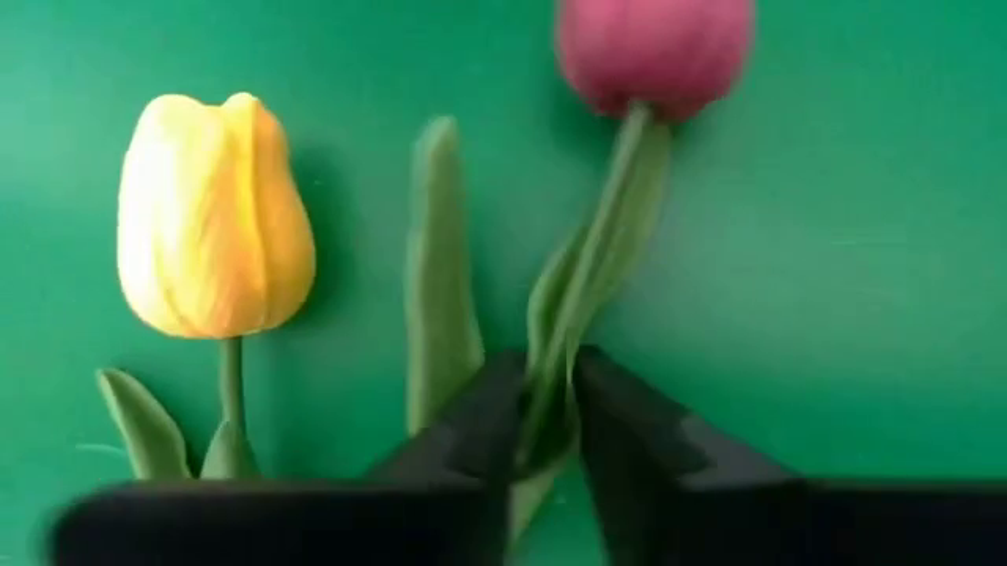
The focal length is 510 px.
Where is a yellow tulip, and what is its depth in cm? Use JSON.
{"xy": [213, 213], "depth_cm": 9.4}
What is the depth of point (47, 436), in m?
0.121
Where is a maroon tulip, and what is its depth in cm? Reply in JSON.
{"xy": [653, 49], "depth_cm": 8.1}
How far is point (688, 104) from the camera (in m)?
0.089
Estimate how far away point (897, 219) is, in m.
0.099
